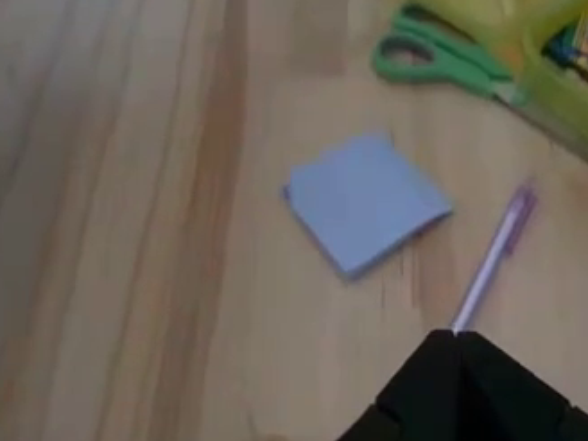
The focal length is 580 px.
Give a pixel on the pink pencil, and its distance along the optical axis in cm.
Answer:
(493, 259), 30.8 cm

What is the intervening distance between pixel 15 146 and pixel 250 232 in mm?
172

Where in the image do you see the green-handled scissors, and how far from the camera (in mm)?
[441, 58], 393 mm

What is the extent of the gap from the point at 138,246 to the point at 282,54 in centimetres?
16.9

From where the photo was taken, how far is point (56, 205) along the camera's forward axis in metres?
0.383

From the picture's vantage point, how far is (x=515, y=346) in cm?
28.4

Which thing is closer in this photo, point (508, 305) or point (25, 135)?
point (508, 305)

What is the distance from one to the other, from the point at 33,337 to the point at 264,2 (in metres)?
0.282

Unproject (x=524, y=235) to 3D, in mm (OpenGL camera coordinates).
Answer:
(132, -8, -316)

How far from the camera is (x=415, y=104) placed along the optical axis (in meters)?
0.382

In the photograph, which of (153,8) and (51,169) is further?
(153,8)

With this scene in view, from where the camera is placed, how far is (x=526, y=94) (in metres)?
0.370

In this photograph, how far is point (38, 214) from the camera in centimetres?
38.2

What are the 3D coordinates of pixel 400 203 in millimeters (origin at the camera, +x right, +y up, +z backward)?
(63, 10, -335)

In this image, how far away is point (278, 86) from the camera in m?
0.409

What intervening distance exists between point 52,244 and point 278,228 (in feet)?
0.428

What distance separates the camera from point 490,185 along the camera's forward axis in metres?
0.339

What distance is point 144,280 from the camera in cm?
34.4

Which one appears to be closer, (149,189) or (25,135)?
(149,189)
